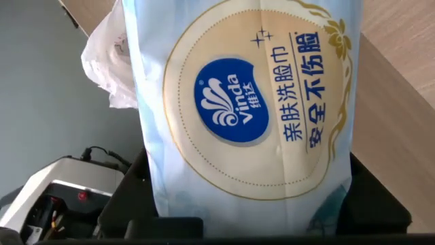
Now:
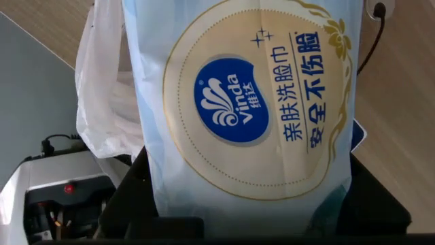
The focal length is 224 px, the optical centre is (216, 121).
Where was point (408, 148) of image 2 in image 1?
[379, 180]
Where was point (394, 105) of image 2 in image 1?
[359, 132]
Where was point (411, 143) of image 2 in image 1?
[383, 175]
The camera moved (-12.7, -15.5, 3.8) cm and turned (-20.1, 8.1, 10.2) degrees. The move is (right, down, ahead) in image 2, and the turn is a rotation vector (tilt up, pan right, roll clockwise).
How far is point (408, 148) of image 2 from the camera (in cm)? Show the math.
Same point in image 1: (379, 180)
Lens distortion: small
Corrected for the turn = (379, 180) rotated by (20.1, -8.1, -10.2) degrees = (334, 74)
Parallax in x = 334 − 408 = -74 px
Pixels from centre = 334 − 216 = 118 px
Depth = (focal length × move right − pixels from centre × move ahead) / parallax = (224 × (-12.7) − 118 × 3.8) / (-74) = (-2844.8 − 448.4) / (-74) = -3293.2 / (-74) = 44.5 cm
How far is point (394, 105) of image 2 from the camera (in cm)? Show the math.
Same point in image 1: (359, 132)
Lens distortion: small
Corrected for the turn = (359, 132) rotated by (20.1, -8.1, -10.2) degrees = (318, 31)
Parallax in x = 318 − 394 = -76 px
Pixels from centre = 318 − 216 = 102 px
Depth = (focal length × move right − pixels from centre × move ahead) / parallax = (224 × (-12.7) − 102 × 3.8) / (-76) = (-2844.8 − 387.6) / (-76) = -3232.4 / (-76) = 42.5 cm
